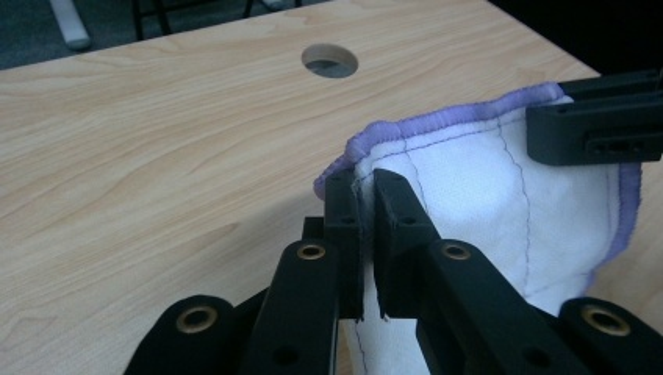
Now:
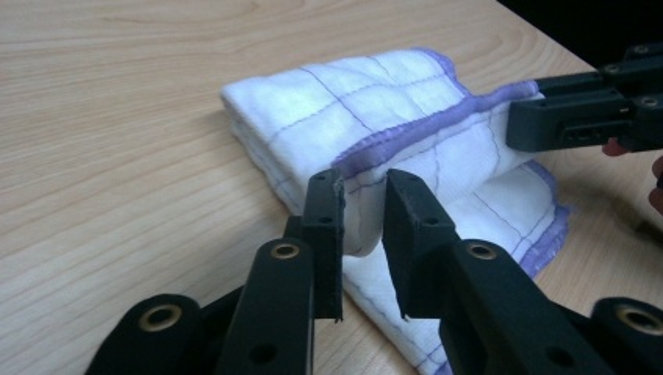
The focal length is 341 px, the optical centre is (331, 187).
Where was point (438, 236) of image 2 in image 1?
on the gripper
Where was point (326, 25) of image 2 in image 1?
hidden
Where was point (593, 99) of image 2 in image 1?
moved
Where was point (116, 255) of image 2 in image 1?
out of view
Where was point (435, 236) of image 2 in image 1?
on the gripper
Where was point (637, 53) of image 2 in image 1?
moved
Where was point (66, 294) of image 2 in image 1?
out of view
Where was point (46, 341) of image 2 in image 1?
out of view
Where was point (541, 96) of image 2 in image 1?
moved
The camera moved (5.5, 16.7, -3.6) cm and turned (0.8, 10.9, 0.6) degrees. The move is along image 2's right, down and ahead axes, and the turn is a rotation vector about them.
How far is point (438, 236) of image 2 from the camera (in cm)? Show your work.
In image 1: it moves with the camera, so can't triangulate
Estimated depth: about 7.2 cm
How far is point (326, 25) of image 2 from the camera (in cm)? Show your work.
In image 1: hidden, so can't triangulate
Estimated depth: about 25.0 cm
